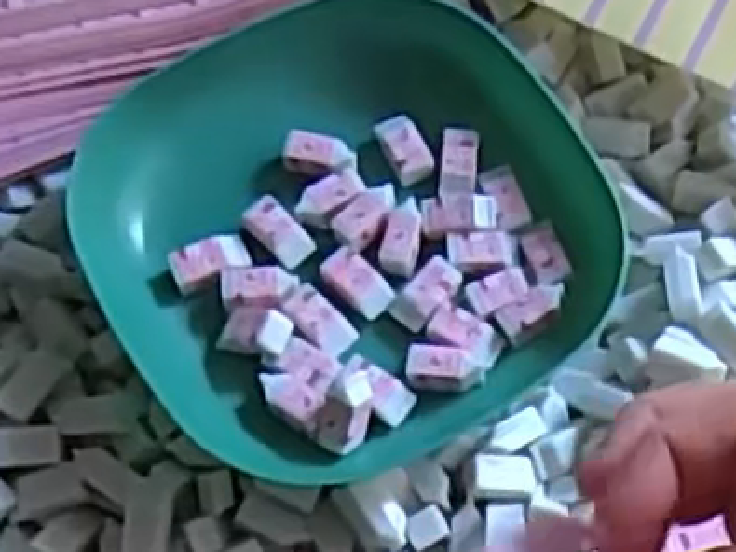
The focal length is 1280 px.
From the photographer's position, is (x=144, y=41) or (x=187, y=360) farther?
(x=144, y=41)

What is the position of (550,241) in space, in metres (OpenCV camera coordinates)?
(0.053, -0.010, 0.374)

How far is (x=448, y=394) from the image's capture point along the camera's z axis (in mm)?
363

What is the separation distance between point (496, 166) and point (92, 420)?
0.136 metres

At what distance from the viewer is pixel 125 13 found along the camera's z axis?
40.2 centimetres

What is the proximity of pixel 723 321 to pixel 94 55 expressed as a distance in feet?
0.669

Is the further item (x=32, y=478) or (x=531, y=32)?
(x=531, y=32)

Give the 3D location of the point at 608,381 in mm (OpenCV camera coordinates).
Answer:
(69, 31, 366)

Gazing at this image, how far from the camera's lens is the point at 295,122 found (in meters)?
0.396

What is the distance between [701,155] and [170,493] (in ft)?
0.627

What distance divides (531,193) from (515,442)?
76 mm

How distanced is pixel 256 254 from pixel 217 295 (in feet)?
0.053

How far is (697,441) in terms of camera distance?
258 mm

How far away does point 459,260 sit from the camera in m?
0.374

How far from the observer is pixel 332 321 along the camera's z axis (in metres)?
0.367

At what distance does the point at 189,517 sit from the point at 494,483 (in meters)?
0.084

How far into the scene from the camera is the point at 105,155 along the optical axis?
36.9 cm

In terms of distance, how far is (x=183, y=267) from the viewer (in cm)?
37.3

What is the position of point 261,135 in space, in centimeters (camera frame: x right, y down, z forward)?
(-3.1, -4.2, 39.3)

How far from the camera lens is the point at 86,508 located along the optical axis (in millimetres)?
370
